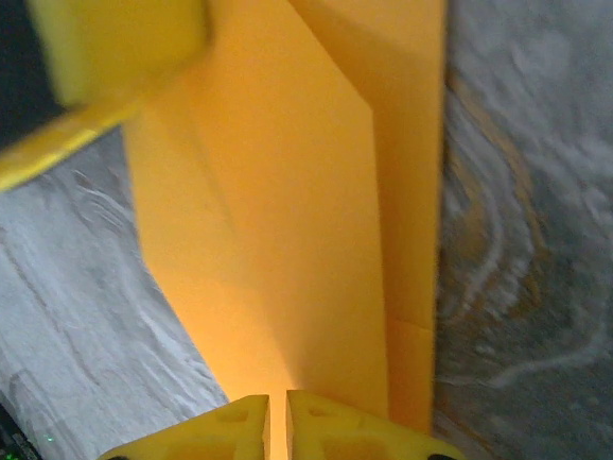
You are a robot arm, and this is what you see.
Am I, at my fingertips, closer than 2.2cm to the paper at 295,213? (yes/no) No
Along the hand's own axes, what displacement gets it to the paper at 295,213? 0.3cm right, then 4.2cm up, then 1.4cm forward
